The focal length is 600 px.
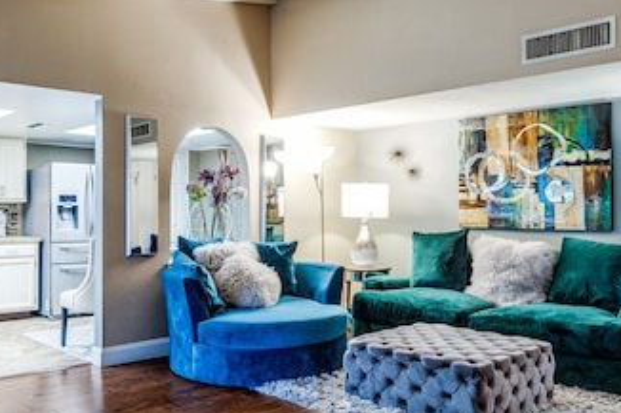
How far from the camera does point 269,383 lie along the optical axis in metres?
4.10

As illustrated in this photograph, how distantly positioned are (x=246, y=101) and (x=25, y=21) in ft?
6.92

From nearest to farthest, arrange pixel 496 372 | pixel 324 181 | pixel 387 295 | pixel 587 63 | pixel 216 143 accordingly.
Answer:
1. pixel 496 372
2. pixel 587 63
3. pixel 387 295
4. pixel 324 181
5. pixel 216 143

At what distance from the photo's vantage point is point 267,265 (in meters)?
5.00

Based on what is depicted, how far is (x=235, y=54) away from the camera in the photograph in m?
5.54

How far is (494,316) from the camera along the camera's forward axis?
4505mm

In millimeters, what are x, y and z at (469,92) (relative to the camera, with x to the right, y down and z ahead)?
(1149, -843, 4661)

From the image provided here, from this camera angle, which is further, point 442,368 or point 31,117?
point 31,117

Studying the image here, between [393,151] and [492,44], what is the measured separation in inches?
85.8

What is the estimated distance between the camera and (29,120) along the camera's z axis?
559 cm

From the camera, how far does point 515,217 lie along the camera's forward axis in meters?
5.50

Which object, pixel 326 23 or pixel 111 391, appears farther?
pixel 326 23

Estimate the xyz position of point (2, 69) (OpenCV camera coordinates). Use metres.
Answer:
(-2.19, -0.98, 4.03)

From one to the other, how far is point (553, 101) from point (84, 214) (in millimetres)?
4885

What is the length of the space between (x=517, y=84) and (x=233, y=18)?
2.59m

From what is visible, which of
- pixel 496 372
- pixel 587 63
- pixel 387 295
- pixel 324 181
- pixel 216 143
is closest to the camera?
pixel 496 372

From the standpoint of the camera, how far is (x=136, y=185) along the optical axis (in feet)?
15.5

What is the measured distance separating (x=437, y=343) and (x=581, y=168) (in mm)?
2309

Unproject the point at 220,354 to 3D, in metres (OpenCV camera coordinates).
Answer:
(-0.64, 1.04, 4.10)

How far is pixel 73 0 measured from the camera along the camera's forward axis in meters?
4.42

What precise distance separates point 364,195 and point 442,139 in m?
0.95

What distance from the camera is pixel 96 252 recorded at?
4.58 meters
